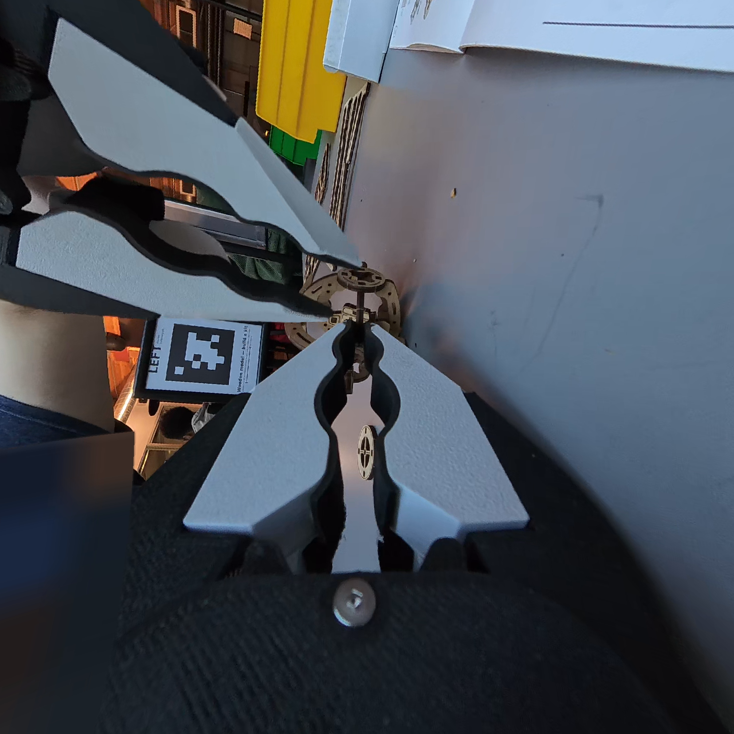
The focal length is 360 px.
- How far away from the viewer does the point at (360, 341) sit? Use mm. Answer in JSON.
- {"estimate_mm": 143}
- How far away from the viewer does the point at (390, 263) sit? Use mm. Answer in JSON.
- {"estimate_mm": 204}
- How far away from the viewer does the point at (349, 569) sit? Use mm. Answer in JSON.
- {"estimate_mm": 218}
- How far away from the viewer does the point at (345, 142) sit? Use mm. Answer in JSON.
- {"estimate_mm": 365}
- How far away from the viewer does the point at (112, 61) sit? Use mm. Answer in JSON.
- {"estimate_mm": 83}
